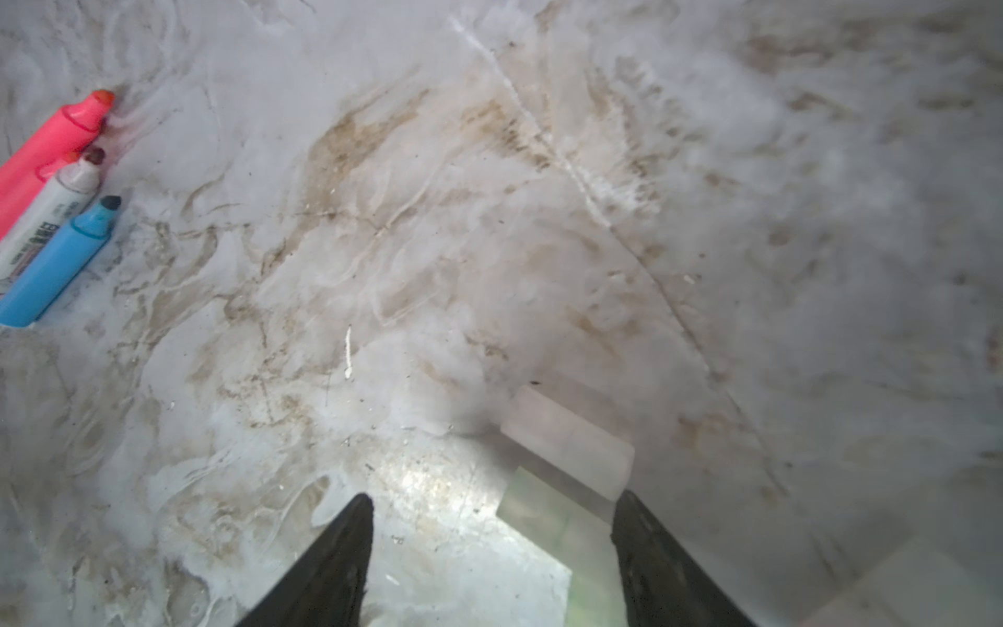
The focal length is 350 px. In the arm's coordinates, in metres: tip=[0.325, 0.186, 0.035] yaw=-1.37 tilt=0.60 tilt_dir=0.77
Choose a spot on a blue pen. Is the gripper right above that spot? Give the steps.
Blue pen: pixel (78, 240)
Spot straight below the gripper: (517, 481)
Gap right in the picture ≈ -0.226 m
Gap up in the picture ≈ 0.086 m
Picture right, in the arm's axes = (cos(yaw), sin(yaw)) = (cos(-1.37), sin(-1.37)) = (0.199, -0.980)
Picture up, in the arm's axes = (-sin(yaw), cos(yaw)) = (0.980, 0.199)
Move = gap right * picture right + gap up * picture up = -0.226 * (0.199, -0.980) + 0.086 * (0.980, 0.199) = (0.039, 0.239) m
Goal = tip + move = (0.325, 0.186) + (0.039, 0.239) = (0.364, 0.425) m
Distance to move = sqrt(0.039^2 + 0.239^2) = 0.242 m
Lined up (within 0.02 m)? 0.242 >= 0.02, so no
